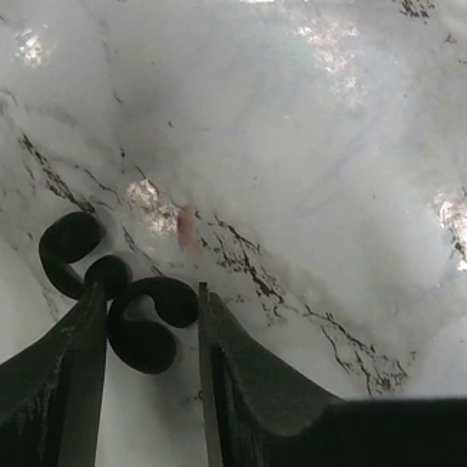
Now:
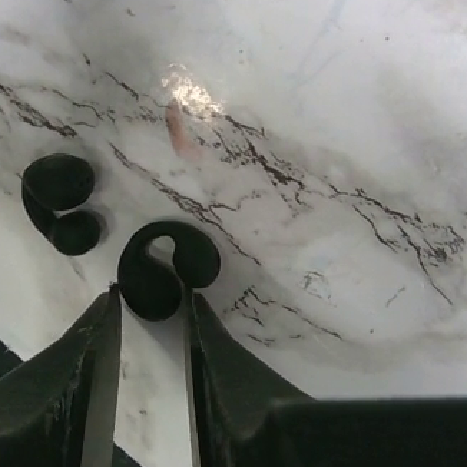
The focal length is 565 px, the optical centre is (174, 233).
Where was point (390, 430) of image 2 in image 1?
on the gripper
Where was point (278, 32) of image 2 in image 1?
[289, 171]
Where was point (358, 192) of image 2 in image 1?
[327, 316]
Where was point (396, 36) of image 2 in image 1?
[381, 197]
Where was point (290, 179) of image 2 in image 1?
[272, 293]
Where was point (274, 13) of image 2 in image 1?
[289, 155]
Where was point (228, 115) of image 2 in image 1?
[232, 227]
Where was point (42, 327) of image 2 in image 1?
hidden
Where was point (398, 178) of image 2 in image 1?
[363, 311]
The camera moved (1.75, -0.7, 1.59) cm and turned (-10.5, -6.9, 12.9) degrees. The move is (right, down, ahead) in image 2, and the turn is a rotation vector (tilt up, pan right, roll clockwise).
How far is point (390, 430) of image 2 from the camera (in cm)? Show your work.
Same point in image 1: it moves with the camera, so can't triangulate
Estimated depth: about 3.3 cm
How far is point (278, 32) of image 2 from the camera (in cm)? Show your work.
Same point in image 1: (289, 171)
Lens distortion: small
Without the rotation = (289, 171) rotated by (10.5, 6.9, -12.9) degrees = (338, 25)
Shift in x = 338 - 278 = 60 px
Pixels from centre = 338 - 174 = 164 px
Depth = (focal length * move right - pixels from centre * move ahead) / shift = (565 * 1.75 - 164 * 1.59) / 60 = (988.75 - 260.76) / 60 = 727.99 / 60 = 12.1 cm
